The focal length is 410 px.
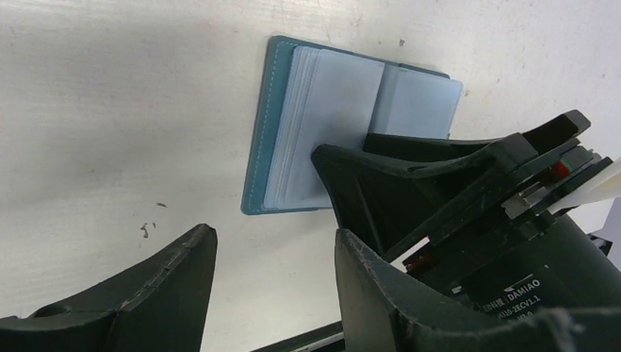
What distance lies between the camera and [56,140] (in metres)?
0.172

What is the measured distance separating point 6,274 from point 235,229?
11.7 centimetres

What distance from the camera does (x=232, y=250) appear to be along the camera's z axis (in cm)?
24.9

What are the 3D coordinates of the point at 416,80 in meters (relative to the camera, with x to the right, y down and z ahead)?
(0.071, -0.064, 0.281)

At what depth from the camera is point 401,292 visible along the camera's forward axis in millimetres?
87

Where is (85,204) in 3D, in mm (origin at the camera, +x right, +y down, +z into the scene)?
(-108, 13, 188)

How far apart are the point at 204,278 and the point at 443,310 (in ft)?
0.264

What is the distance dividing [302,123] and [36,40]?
5.32 inches

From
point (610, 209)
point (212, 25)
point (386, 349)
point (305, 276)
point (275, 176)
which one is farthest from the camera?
point (610, 209)

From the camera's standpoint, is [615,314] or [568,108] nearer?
[615,314]

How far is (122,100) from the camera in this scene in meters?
0.184

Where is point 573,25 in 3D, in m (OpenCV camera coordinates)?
(0.253, -0.145, 0.410)

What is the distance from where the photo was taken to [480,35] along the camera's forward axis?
12.91 inches

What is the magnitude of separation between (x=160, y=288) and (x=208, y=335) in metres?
0.194

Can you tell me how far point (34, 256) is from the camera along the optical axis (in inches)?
7.11

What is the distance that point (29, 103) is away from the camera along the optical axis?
162 millimetres

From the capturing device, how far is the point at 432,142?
23.7cm

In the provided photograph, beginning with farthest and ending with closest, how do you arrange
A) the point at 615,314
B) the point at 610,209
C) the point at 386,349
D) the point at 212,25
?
the point at 610,209
the point at 212,25
the point at 386,349
the point at 615,314

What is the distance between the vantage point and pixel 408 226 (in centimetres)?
20.2

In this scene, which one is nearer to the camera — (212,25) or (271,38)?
(212,25)

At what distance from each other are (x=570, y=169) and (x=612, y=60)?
434mm

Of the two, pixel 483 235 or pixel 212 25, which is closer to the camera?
pixel 483 235

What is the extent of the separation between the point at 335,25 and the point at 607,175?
155 millimetres
